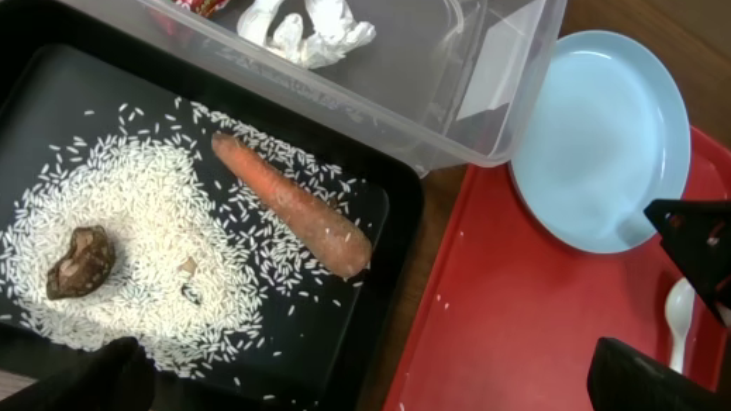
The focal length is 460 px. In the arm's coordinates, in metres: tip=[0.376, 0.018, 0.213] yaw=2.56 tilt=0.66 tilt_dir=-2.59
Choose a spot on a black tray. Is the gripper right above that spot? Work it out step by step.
Black tray: at (50, 65)
Spot straight below the gripper: (264, 293)
Error right in the image ≈ -0.136 m
Error up in the image ≈ 0.141 m
Image right, in the arm's axes = (cos(yaw), sin(yaw)) = (cos(2.56), sin(2.56)) = (-0.836, 0.549)
Image up, in the arm's axes = (-sin(yaw), cos(yaw)) = (-0.549, -0.836)
Move = error right * image right + error up * image up = -0.136 * (-0.836, 0.549) + 0.141 * (-0.549, -0.836) = (0.036, -0.193) m
Target = tip + move = (0.376, 0.018) + (0.036, -0.193) = (0.412, -0.175) m
Length of the move = sqrt(0.036^2 + (-0.193)^2) = 0.196 m
Lined up (within 0.02 m)? 0.196 >= 0.02, so no
